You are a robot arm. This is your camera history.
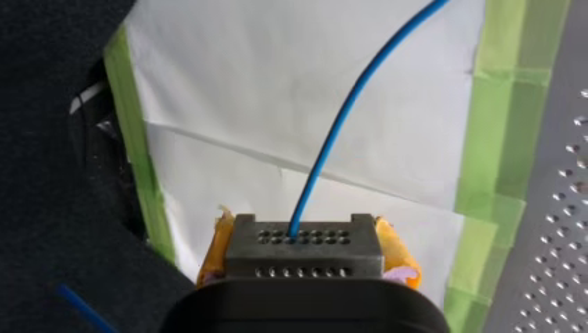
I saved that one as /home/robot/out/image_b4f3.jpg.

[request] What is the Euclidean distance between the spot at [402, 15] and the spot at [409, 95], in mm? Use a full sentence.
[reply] As the crow flies, the spot at [402, 15] to the spot at [409, 95] is 61 millimetres.
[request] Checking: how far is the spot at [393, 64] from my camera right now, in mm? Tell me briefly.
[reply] The depth of the spot at [393, 64] is 338 millimetres.
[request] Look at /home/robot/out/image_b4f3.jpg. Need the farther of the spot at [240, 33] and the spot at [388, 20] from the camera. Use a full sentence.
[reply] Between the spot at [388, 20] and the spot at [240, 33], the one that lies farther from the camera is the spot at [240, 33].
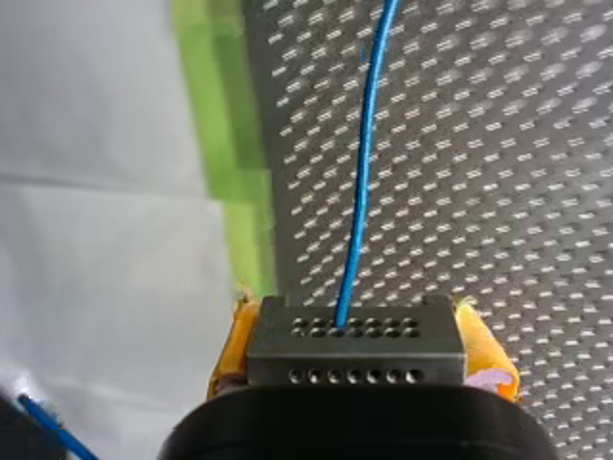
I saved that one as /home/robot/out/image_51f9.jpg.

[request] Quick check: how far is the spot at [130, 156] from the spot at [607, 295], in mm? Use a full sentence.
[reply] The spot at [130, 156] and the spot at [607, 295] are 365 millimetres apart.
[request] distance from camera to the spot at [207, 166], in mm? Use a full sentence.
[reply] The spot at [207, 166] lies at roughly 440 millimetres from the camera.
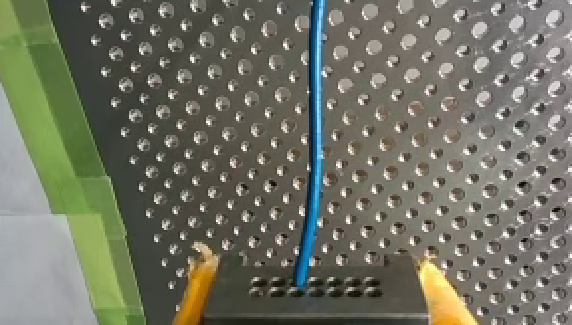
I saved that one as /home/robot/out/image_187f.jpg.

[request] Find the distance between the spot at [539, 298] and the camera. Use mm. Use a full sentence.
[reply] Looking through the camera, the spot at [539, 298] is about 395 millimetres away.
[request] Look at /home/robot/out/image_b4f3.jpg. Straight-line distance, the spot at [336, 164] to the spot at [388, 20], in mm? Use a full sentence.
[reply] In the real scene, the spot at [336, 164] and the spot at [388, 20] are separated by 140 millimetres, point to point.
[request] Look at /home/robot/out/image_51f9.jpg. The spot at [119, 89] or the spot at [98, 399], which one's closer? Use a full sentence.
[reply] Measured from the camera, the closer of the spot at [98, 399] and the spot at [119, 89] is the spot at [119, 89].
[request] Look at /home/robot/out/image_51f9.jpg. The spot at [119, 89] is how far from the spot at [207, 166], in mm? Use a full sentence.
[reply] The estimated distance from the spot at [119, 89] to the spot at [207, 166] is 83 millimetres.
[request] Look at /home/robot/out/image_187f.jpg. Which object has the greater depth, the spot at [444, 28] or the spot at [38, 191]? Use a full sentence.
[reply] As for the spot at [444, 28] and the spot at [38, 191], the farther away is the spot at [38, 191].
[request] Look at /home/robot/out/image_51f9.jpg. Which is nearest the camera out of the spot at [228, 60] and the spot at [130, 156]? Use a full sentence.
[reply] The nearer to the camera, of the spot at [228, 60] and the spot at [130, 156], is the spot at [228, 60].
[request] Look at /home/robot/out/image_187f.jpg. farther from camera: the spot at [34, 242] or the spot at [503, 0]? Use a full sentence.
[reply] Checking the spot at [34, 242] against the spot at [503, 0], the farther from the camera turns out to be the spot at [34, 242].
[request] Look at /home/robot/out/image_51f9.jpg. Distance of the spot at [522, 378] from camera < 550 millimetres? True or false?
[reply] true
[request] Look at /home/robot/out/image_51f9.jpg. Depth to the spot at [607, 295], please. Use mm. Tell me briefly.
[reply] The depth at the spot at [607, 295] is 384 millimetres.
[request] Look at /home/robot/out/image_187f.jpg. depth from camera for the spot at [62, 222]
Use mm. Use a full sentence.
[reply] The camera sees the spot at [62, 222] at a depth of 438 millimetres.
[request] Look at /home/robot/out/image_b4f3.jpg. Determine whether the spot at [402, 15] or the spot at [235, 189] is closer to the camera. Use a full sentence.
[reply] Comparing the spot at [402, 15] with the spot at [235, 189], the nearer to the camera is the spot at [402, 15].
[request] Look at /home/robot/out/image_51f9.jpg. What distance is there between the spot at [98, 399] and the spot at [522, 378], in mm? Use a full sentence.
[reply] Between the spot at [98, 399] and the spot at [522, 378], the distance is 446 millimetres.
